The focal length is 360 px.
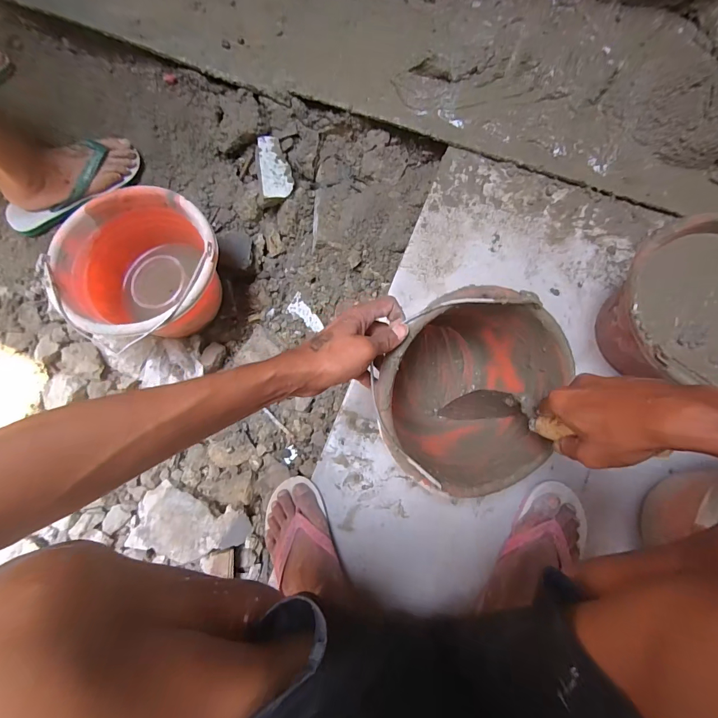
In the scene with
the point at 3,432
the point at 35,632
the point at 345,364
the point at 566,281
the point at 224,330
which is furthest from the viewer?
the point at 224,330

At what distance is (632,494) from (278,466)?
556 millimetres

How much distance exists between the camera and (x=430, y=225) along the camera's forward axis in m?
0.639

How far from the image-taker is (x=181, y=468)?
65.3 cm

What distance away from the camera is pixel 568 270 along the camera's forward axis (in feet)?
1.998

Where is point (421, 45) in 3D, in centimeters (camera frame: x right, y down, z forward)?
(11.5, -58.0, 66.7)

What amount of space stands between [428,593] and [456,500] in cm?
14.3

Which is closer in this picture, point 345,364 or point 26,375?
point 345,364

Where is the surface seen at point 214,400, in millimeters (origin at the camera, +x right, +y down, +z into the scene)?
(-111, 32, 277)

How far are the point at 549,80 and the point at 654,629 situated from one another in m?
0.778

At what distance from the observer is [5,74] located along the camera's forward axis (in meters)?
0.736

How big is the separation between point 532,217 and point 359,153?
1.133ft

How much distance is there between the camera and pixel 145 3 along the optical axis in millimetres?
709

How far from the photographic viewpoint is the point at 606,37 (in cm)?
60.8

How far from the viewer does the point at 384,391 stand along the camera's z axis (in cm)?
39.5

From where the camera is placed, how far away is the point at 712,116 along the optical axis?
563 millimetres

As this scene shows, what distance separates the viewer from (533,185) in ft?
2.079

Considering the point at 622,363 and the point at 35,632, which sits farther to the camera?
the point at 622,363

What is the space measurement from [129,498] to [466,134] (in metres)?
0.880

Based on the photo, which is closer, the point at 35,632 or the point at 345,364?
the point at 35,632

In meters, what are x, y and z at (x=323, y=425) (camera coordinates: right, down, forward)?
(-0.062, 0.116, 0.630)

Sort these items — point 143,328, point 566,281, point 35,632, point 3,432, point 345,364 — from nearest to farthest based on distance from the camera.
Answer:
point 35,632, point 3,432, point 345,364, point 143,328, point 566,281

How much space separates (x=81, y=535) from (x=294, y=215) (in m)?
0.673
